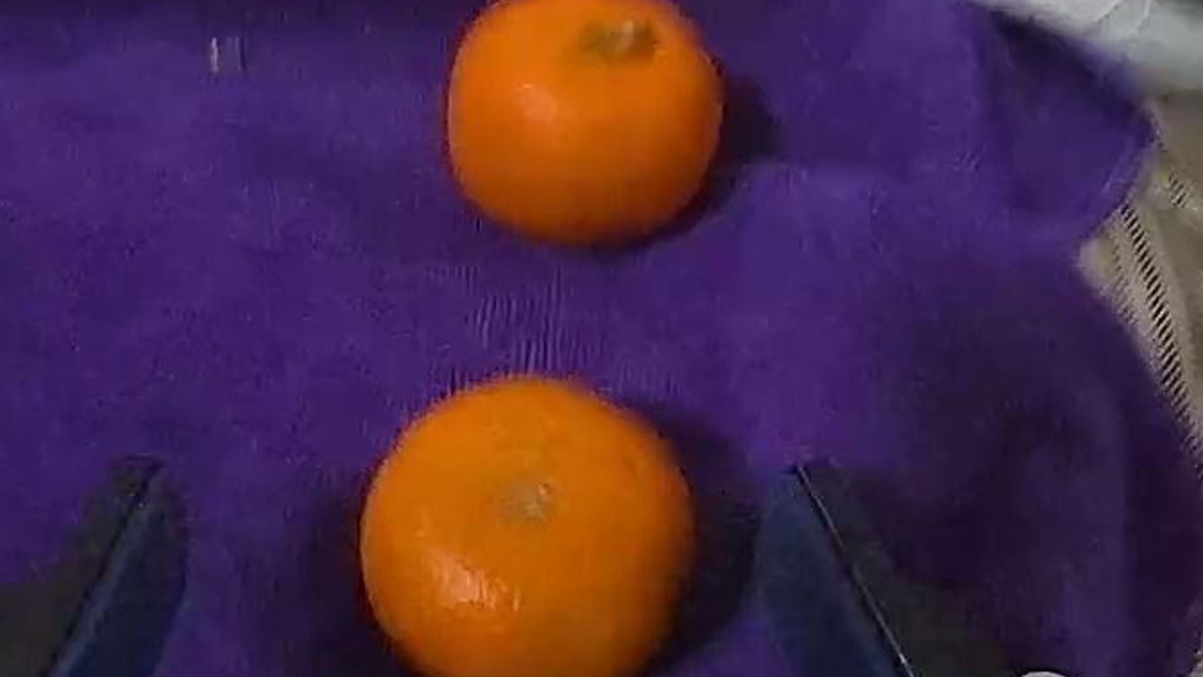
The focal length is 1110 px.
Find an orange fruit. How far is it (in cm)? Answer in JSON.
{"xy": [527, 516], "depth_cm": 11.5}
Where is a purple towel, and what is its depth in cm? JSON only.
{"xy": [20, 178], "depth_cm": 18.2}
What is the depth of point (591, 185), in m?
0.16
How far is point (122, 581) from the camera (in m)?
0.09
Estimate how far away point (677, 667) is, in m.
0.13
